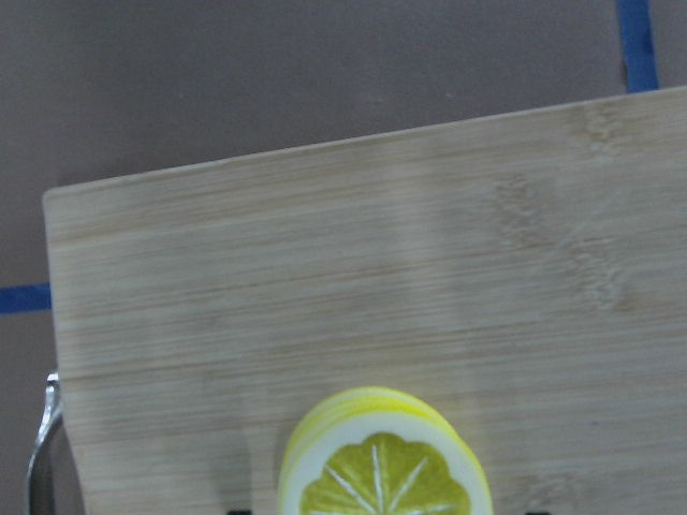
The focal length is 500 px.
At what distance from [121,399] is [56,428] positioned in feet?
0.114

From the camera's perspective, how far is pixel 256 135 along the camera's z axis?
18.0 cm

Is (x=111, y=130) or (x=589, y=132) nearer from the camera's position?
(x=589, y=132)

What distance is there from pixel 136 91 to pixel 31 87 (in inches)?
1.68

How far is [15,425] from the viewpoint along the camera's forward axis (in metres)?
0.187

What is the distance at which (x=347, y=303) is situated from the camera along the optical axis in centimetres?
16.7

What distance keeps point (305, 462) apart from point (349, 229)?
0.075 m

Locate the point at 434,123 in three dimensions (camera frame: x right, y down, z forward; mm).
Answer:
(31, -46, 173)

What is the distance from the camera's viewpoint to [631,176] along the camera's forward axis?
6.26 inches

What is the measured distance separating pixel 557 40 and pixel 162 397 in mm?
183

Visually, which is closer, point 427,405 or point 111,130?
point 427,405

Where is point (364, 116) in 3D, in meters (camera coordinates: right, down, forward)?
(0.007, -0.049, 0.176)

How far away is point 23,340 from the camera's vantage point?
0.615ft

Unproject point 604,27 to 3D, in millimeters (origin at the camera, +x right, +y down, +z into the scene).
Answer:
(88, -78, 168)

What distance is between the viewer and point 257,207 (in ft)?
0.560

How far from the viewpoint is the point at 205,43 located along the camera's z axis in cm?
18.2

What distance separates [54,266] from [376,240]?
0.379ft

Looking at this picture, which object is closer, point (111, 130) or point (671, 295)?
point (671, 295)

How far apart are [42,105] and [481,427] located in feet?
0.648

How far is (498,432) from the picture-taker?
16.1 centimetres

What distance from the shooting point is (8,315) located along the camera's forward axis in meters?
0.188
